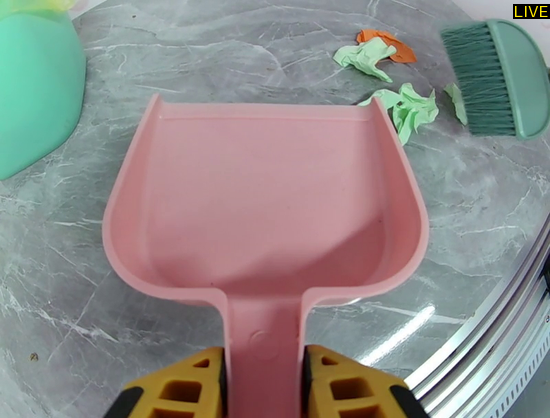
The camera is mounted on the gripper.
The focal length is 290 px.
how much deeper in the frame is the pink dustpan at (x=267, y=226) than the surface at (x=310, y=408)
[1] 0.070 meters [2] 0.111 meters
[1]
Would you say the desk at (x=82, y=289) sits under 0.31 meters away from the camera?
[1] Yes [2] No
[1]
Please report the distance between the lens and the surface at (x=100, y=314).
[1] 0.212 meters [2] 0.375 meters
[1]
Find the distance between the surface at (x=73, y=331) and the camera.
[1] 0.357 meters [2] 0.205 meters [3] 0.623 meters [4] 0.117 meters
[2]
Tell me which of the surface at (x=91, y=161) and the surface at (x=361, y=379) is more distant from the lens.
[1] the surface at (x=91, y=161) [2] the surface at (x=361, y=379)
[1]
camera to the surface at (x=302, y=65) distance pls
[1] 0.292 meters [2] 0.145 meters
[1]
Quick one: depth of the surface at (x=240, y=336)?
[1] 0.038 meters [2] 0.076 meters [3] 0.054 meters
[2]
